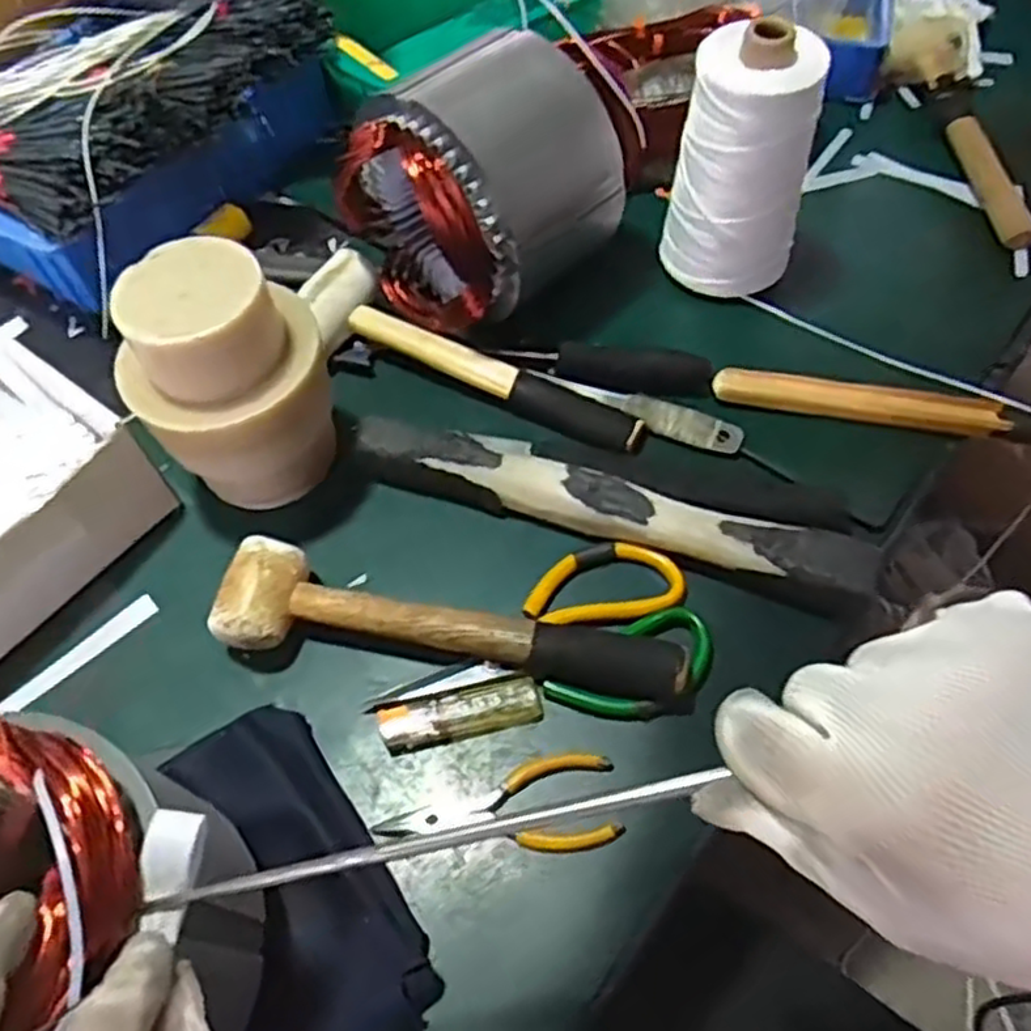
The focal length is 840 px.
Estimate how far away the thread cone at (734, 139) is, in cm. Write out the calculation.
Edges: (772, 16), (716, 298)
Real size ≈ 19.0 cm
Size in pixels = √((772 - 716)² + (298 - 16)²) = 288 px
Depth = focal length · real size / size in pixels = 840 · 19.0 / 288 = 55.4 cm
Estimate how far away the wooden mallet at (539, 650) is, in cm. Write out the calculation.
Edges: (222, 577), (682, 698)
Real size ≈ 26.0 cm
Size in pixels = √((682 - 222)² + (698 - 577)²) = 476 px
Depth = focal length · real size / size in pixels = 840 · 26.0 / 476 = 45.9 cm
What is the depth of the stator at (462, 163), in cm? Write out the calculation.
Edges: (347, 227), (596, 88)
Real size ≈ 19.0 cm
Size in pixels = √((596 - 347)² + (227 - 88)²) = 285 px
Depth = focal length · real size / size in pixels = 840 · 19.0 / 285 = 56.0 cm
